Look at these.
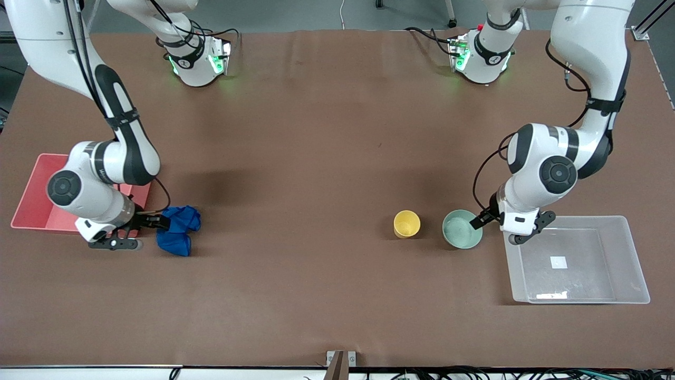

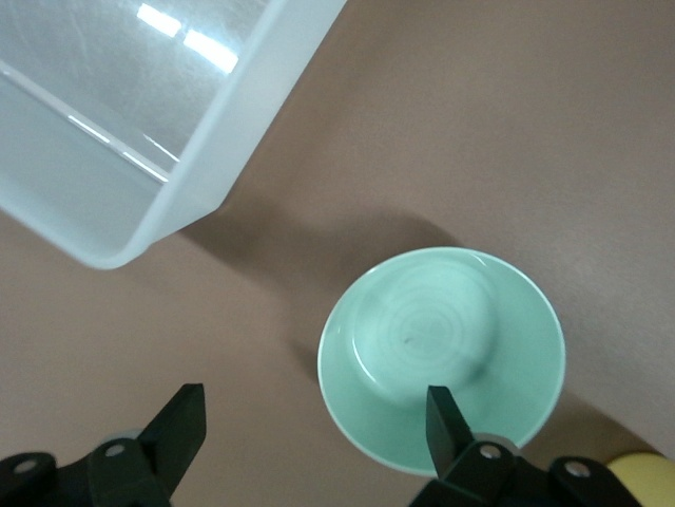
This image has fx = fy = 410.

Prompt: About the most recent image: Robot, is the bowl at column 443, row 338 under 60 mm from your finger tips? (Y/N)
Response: N.

